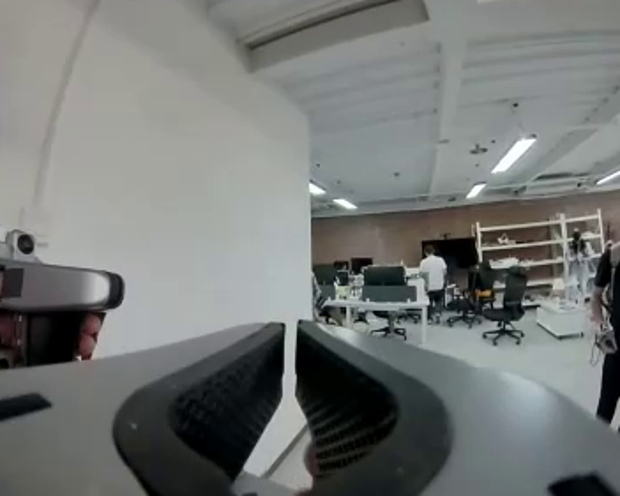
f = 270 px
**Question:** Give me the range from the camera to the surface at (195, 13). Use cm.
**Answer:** About 97.2 centimeters.

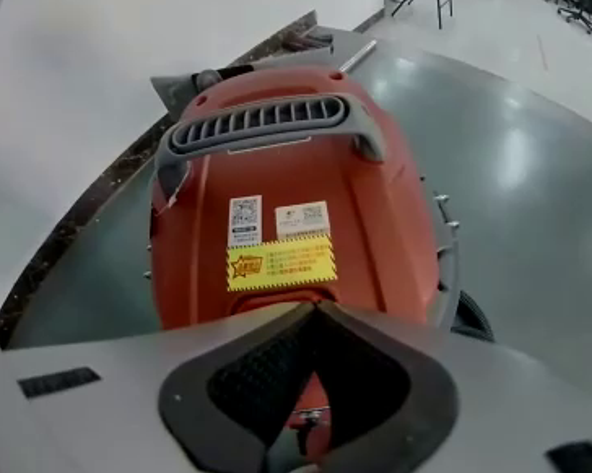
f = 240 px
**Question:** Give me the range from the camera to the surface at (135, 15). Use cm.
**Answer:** About 46.3 centimeters.

